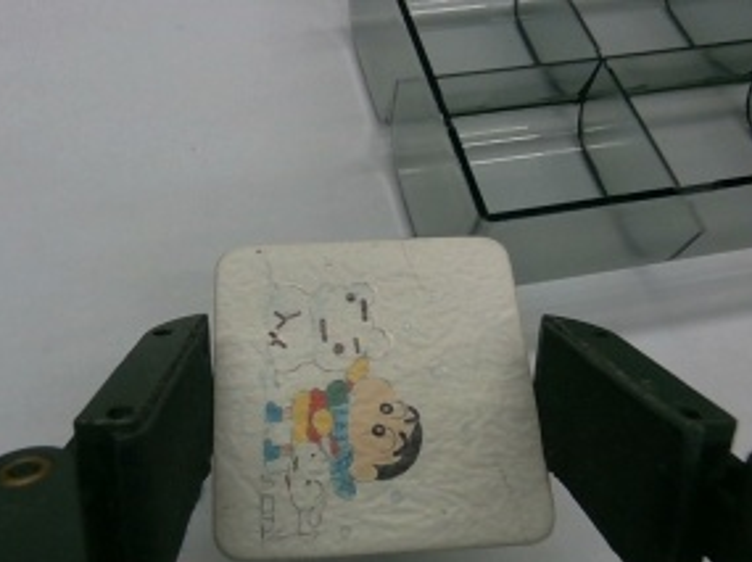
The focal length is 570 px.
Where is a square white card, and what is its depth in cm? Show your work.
Pixel: (378, 457)
Endpoints: (217, 404), (531, 391)
Size in pixels = √((531 − 217)² + (404 − 391)²) = 314 px
Actual size ≈ 4.9 cm
Distance from the camera = focal length × actual size / size in pixels = 570 × 4.9 / 314 = 8.9 cm
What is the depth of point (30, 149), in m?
0.173
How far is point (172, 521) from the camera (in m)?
0.074
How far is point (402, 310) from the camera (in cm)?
9.3
